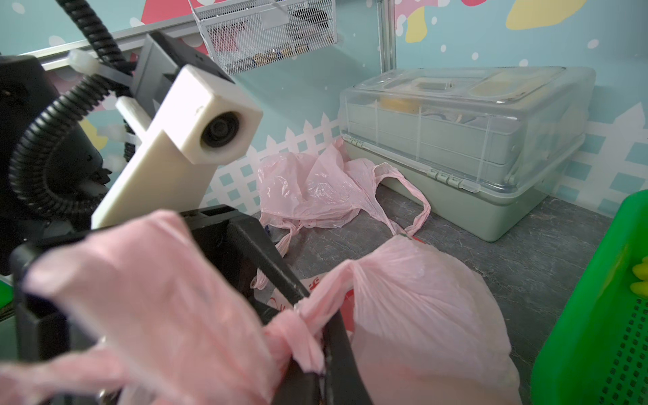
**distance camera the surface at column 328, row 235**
49.7 cm

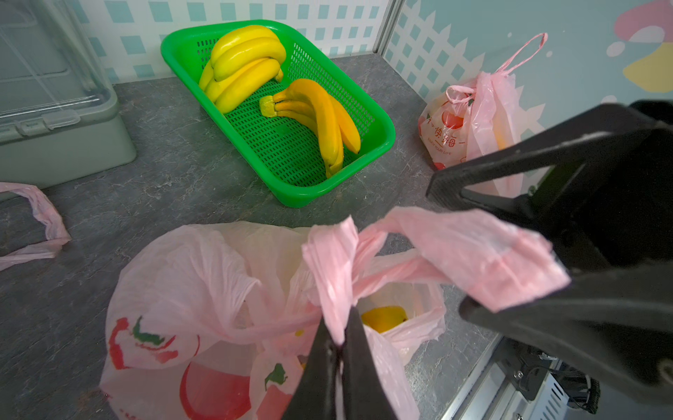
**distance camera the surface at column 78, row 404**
23.0 cm

